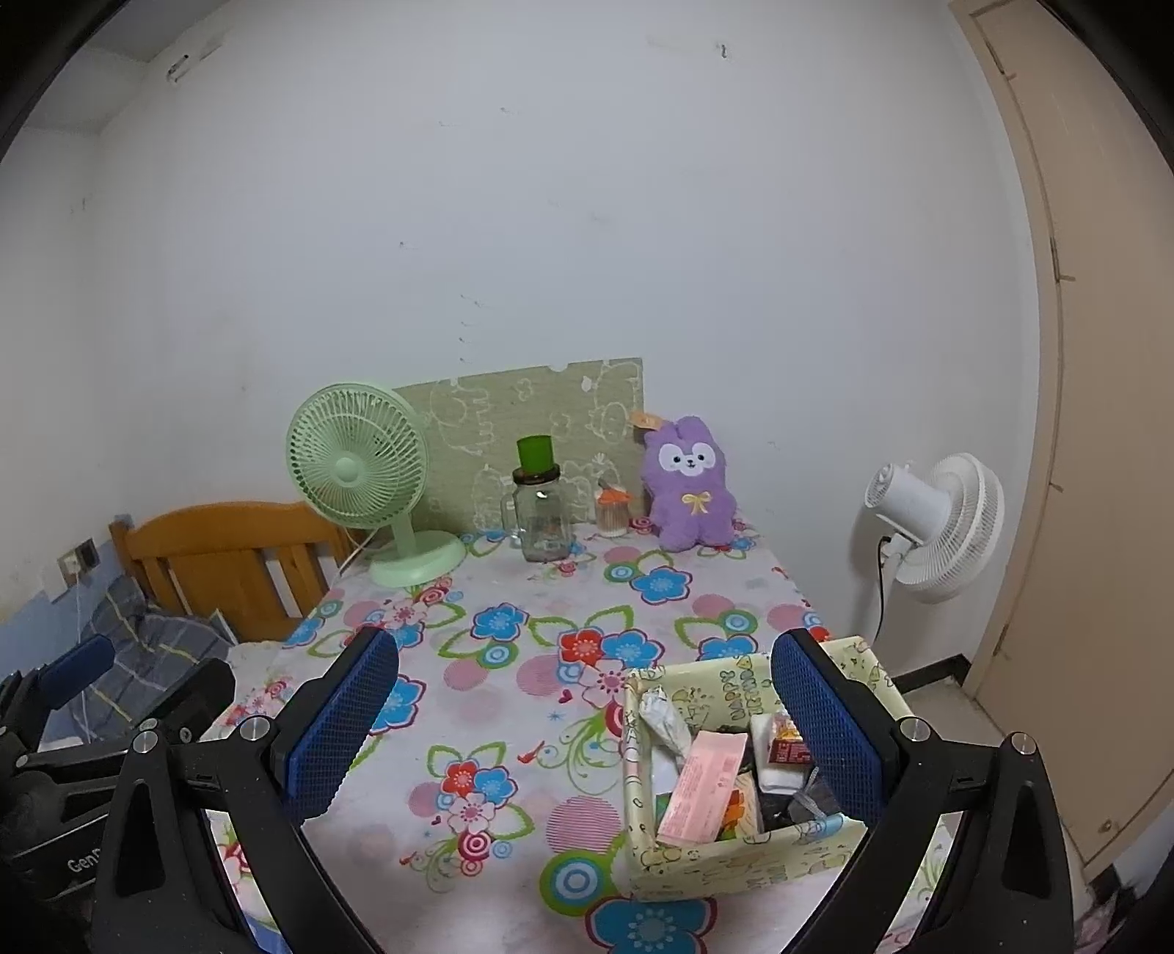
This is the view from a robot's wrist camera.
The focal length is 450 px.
the purple plush bunny grasp width (centimetres): 12
the pale yellow fabric box vs the purple plush bunny closest: pale yellow fabric box
